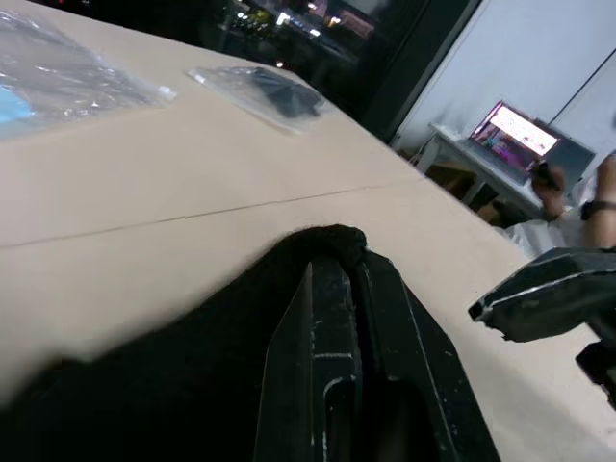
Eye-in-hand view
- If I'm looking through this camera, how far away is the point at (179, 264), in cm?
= 22.4
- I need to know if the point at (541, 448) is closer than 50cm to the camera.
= Yes.
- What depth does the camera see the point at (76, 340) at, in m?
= 0.161
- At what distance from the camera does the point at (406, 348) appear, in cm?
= 6.1
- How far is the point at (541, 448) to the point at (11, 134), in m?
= 0.420
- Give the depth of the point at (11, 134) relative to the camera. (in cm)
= 23.8
